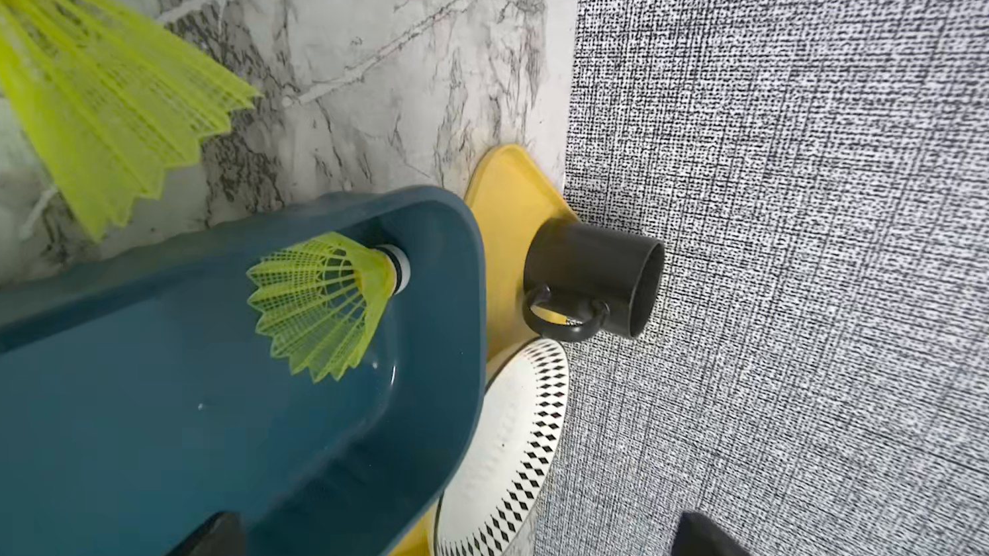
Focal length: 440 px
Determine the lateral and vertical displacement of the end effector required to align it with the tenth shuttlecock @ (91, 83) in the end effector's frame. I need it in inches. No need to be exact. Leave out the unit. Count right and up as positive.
(-4, 3)
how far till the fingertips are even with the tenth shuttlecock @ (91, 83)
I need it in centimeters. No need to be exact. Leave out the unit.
6
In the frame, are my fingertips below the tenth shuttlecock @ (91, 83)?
yes
